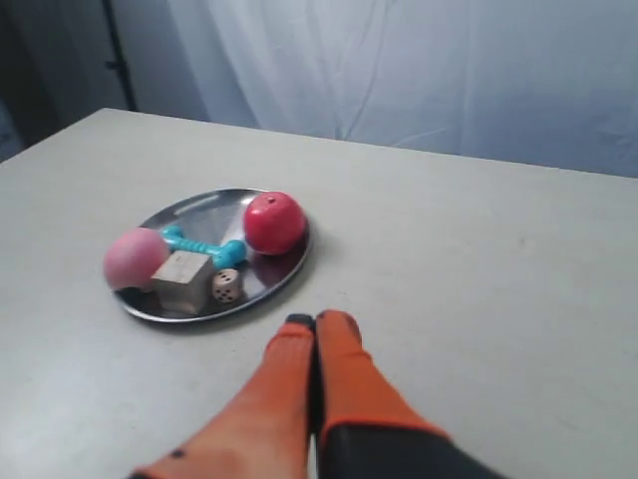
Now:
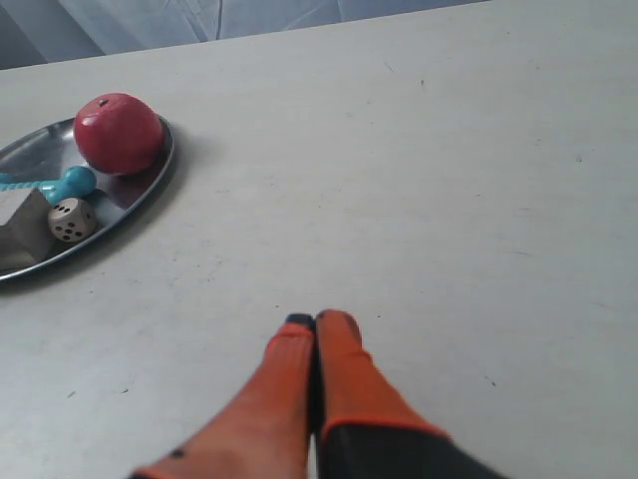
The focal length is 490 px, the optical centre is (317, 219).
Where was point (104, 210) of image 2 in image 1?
[248, 280]
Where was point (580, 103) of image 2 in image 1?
out of view
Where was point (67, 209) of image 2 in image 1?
[228, 278]
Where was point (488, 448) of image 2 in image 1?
out of view
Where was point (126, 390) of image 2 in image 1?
hidden
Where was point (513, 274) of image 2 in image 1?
[565, 447]
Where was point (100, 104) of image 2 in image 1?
[268, 200]
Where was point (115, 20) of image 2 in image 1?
[271, 96]
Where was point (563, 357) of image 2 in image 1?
out of view
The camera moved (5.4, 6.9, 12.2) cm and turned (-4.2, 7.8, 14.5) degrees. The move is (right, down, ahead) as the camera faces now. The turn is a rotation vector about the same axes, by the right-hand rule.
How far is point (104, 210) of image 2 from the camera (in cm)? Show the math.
In image 1: (248, 280)
Lens distortion: small
Corrected for the turn = (248, 280) rotated by (4.2, -7.8, -14.5) degrees = (193, 269)
Shift in x = 193 - 104 = 89 px
Pixels from centre = 193 - 317 = -124 px
Depth = (focal length × move right - pixels from centre × move ahead) / shift = (490 × 5.4 - (-124) × 12.2) / 89 = (2646 - (-1512.8)) / 89 = 4158.8 / 89 = 46.7 cm
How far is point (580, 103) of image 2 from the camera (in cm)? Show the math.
In image 1: out of view, so can't triangulate
Depth ≈ 41.3 cm
